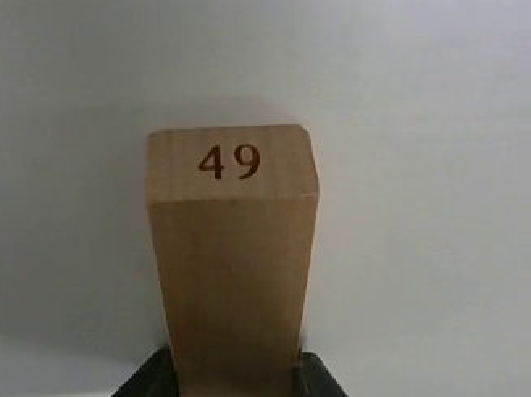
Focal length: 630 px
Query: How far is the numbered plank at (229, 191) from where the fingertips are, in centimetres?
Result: 6.9
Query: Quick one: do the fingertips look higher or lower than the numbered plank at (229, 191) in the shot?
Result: lower
